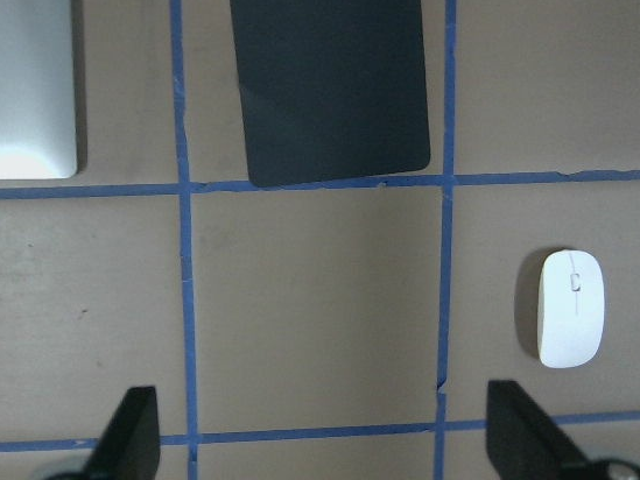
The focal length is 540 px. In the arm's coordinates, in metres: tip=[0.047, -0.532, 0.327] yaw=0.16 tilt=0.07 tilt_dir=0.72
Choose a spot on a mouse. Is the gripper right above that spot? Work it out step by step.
Mouse: pixel (572, 288)
Going straight down, the gripper lands at: (275, 241)
Error right in the image ≈ 0.266 m
Error up in the image ≈ -0.048 m
Image right, in the arm's axes = (cos(yaw), sin(yaw)) = (cos(0.16), sin(0.16)) = (0.987, 0.159)
Image up, in the arm's axes = (-sin(yaw), cos(yaw)) = (-0.159, 0.987)
Move = error right × image right + error up × image up = 0.266 × (0.987, 0.159) + (-0.048) × (-0.159, 0.987) = (0.270, -0.005) m
New position = tip + move = (0.047, -0.532) + (0.270, -0.005) = (0.317, -0.537) m
Distance to move = √(0.270² + (-0.005)²) = 0.270 m
Lined up (within 0.02 m)? 0.270 ≥ 0.02, so no
